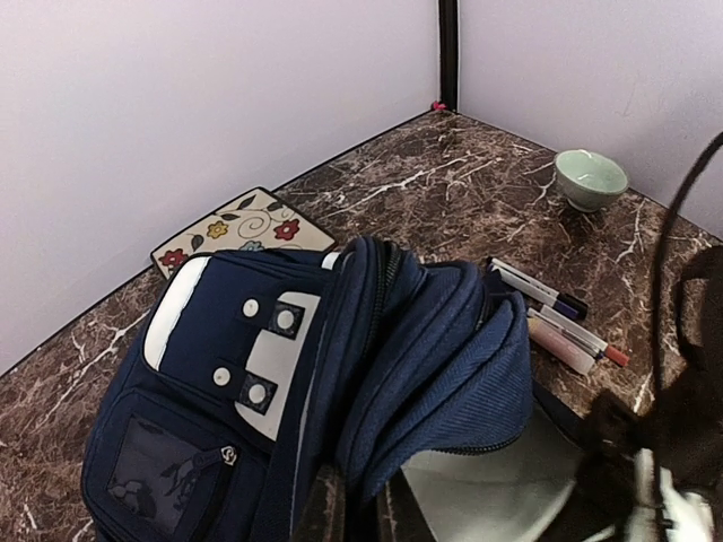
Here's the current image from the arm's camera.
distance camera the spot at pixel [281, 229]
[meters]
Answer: 0.536 m
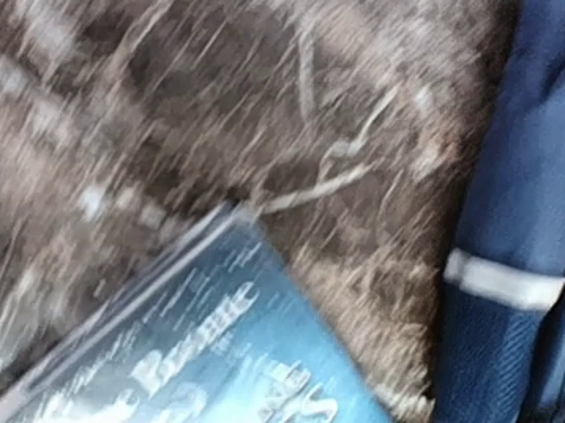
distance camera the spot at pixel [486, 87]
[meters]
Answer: 0.229 m
